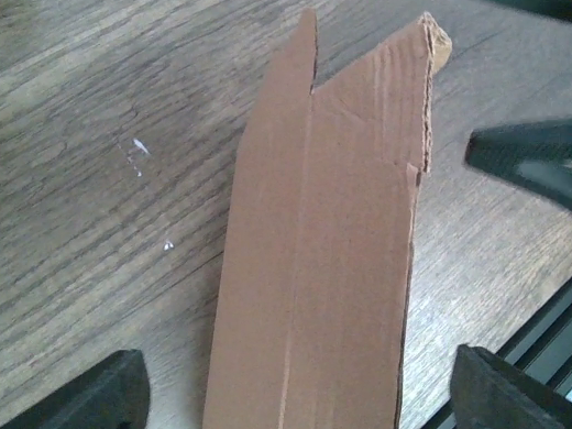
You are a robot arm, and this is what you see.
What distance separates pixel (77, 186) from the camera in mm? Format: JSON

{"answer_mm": 257}

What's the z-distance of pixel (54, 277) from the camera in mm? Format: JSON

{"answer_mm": 248}

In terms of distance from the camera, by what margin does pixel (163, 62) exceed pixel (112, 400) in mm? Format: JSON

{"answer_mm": 198}

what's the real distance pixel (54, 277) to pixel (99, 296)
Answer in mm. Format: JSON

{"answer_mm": 27}

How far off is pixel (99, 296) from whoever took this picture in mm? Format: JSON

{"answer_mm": 253}

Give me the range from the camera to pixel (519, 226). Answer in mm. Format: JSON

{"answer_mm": 329}

